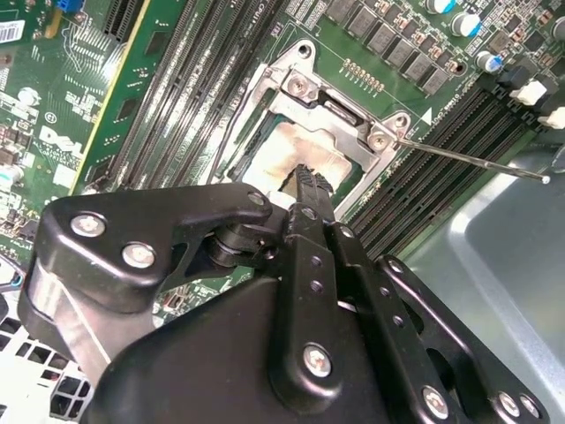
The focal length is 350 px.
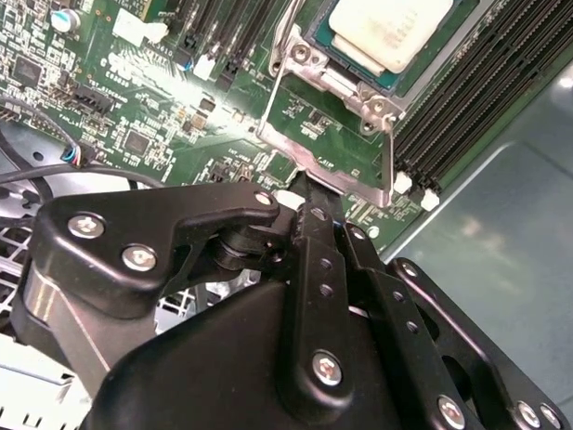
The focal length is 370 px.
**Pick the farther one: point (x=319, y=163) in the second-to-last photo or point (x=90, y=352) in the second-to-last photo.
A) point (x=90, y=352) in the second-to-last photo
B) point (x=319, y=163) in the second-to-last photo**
B)

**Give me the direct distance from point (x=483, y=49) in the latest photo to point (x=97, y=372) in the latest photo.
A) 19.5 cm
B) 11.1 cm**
A)

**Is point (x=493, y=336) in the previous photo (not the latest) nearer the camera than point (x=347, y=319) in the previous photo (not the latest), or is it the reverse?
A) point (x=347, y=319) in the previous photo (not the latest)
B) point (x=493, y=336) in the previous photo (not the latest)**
A)

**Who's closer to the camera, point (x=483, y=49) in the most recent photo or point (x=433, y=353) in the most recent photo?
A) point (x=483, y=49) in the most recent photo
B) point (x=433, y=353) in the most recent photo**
B)

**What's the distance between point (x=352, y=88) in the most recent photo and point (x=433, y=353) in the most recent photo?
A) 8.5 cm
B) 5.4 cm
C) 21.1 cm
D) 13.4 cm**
D)

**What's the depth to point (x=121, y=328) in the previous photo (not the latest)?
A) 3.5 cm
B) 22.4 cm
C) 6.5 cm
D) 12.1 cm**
C)

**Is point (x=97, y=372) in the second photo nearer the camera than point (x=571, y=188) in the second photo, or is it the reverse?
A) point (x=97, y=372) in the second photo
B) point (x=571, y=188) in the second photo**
A)

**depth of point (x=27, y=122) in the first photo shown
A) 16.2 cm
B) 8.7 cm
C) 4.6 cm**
A)

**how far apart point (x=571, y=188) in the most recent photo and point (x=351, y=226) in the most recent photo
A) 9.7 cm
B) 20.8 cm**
A)

